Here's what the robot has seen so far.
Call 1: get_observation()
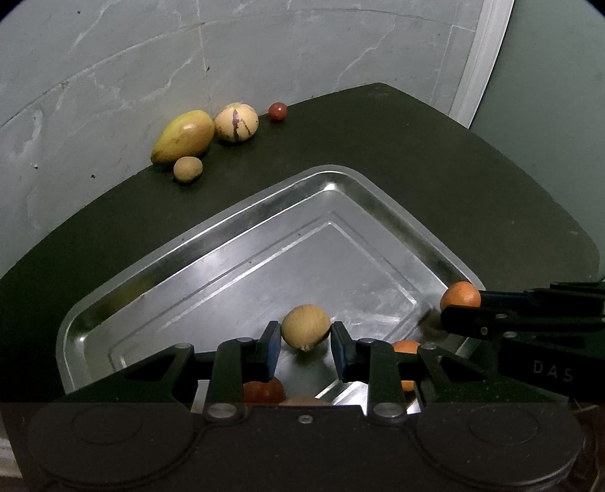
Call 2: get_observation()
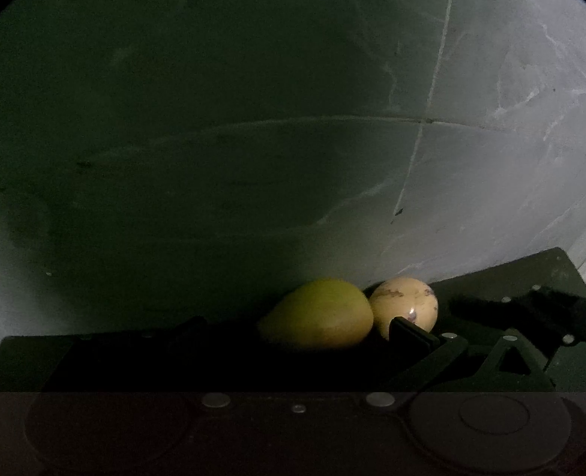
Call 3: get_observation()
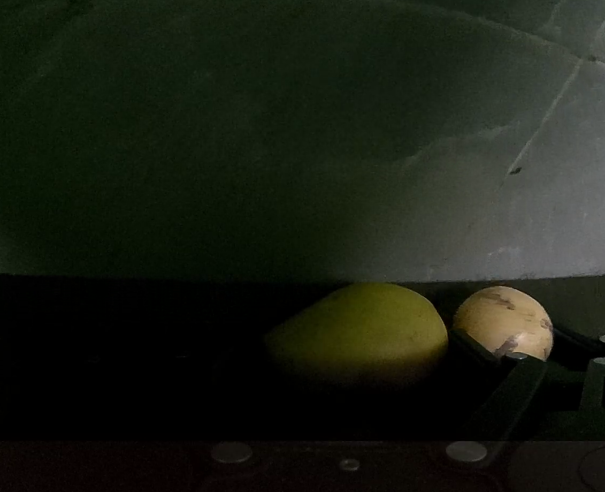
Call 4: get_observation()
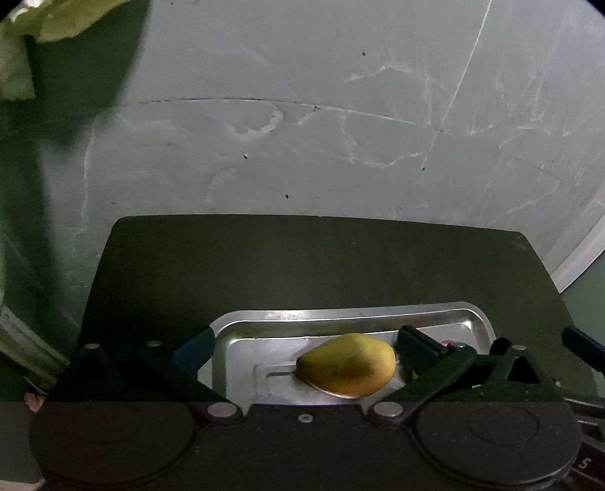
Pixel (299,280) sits 11.0 in from the camera.
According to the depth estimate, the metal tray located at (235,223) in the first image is 8.8 in from the camera.
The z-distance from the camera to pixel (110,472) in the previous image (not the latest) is 2.1 in.
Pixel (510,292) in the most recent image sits 13.0 in from the camera.
